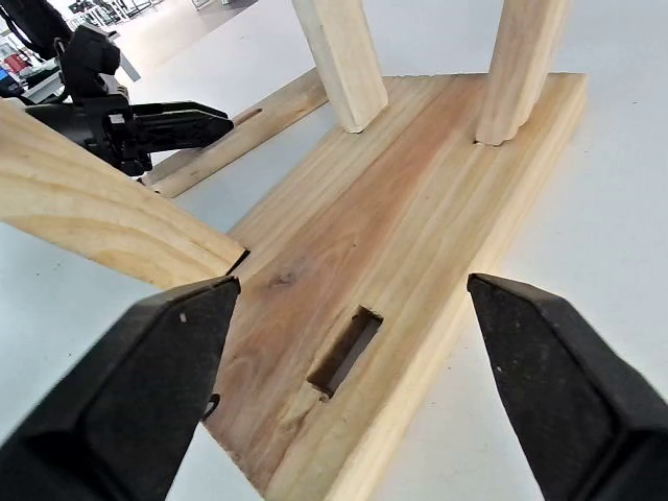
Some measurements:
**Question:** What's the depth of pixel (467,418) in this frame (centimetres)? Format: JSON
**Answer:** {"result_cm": 11.6}

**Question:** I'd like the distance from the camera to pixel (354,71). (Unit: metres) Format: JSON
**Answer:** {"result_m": 0.191}

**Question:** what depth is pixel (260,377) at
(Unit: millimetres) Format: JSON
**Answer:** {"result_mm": 131}

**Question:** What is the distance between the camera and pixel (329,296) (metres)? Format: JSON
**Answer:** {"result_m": 0.142}

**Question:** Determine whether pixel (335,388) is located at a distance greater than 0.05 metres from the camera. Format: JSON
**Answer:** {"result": true}

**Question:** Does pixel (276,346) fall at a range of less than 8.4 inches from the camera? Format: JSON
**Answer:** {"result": true}

